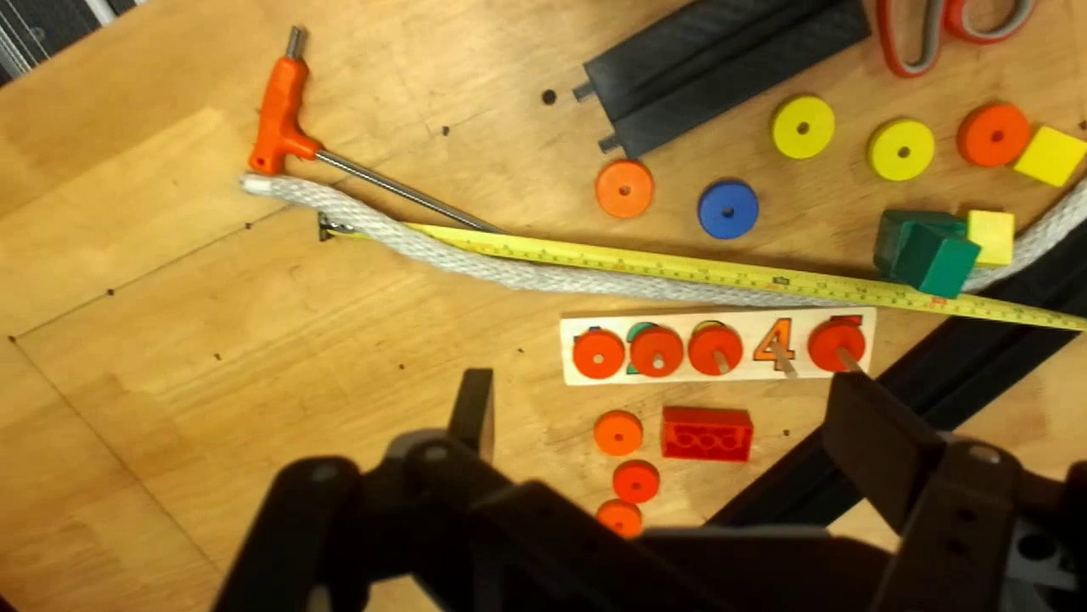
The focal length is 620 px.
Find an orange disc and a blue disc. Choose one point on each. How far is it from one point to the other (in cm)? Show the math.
Orange disc: at (624, 179), depth ≈ 40.1 cm
Blue disc: at (730, 201), depth ≈ 40.1 cm
Gap across the image ≈ 7.0 cm
Depth gap = 40.1 − 40.1 = 0.0 cm
Straight-line distance = √(gap across the image² + depth gap²) = √(7.0² + 0.0²) = 7.0 cm
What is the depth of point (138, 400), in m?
0.513
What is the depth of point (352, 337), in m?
0.474
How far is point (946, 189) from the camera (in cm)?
39.7
